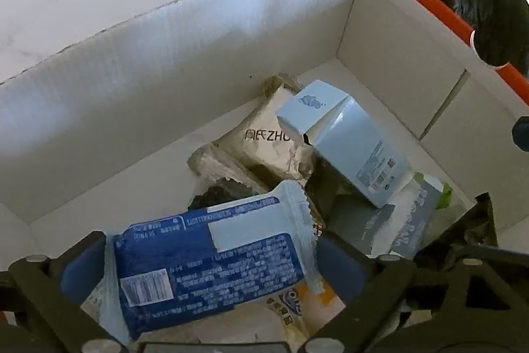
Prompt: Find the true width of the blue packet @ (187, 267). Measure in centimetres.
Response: 4.1

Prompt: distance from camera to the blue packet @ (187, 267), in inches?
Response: 5.4

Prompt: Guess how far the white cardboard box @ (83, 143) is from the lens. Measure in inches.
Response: 8.2

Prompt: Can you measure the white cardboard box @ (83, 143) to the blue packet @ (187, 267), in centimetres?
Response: 10.7

